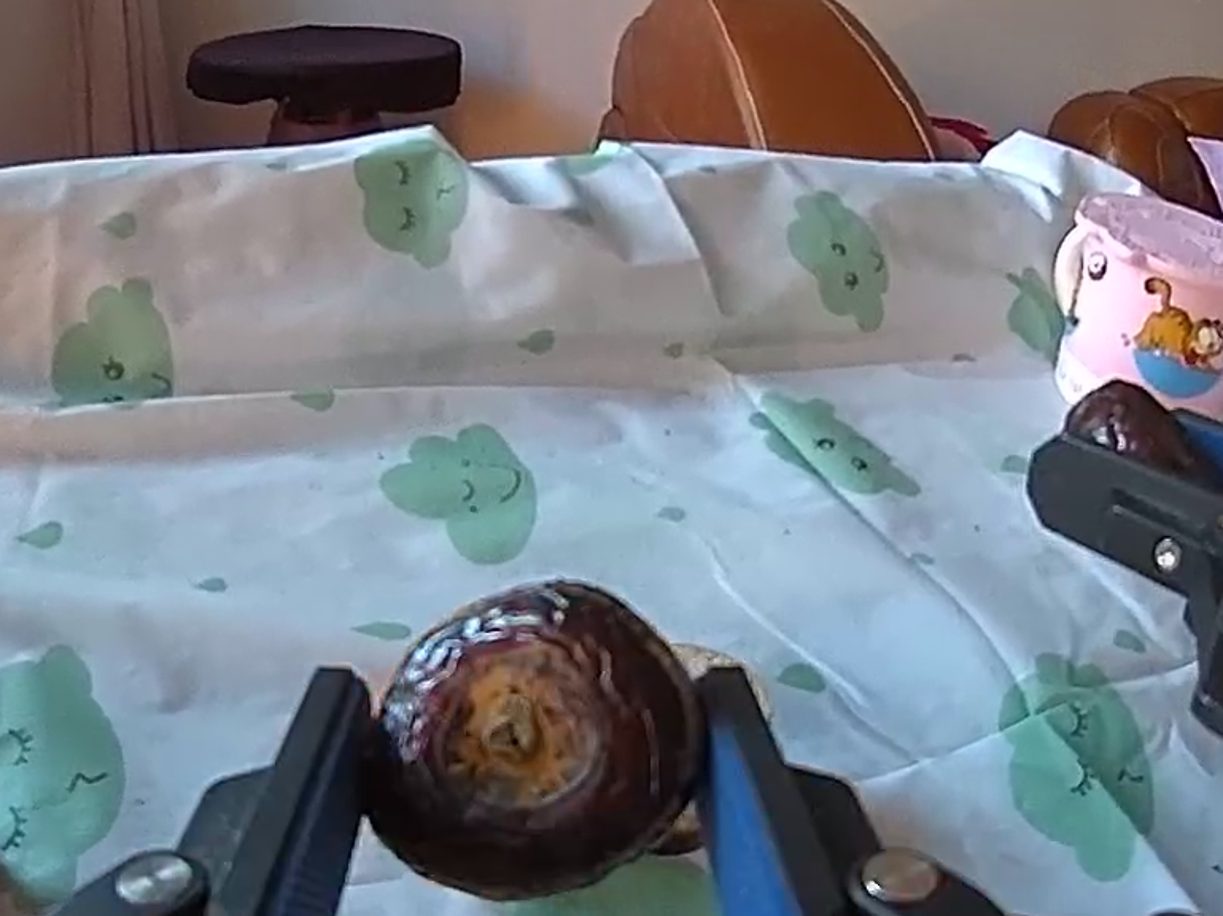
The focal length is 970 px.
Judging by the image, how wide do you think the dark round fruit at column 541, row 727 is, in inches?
1.6 inches
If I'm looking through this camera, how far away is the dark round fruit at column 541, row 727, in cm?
10.5 centimeters
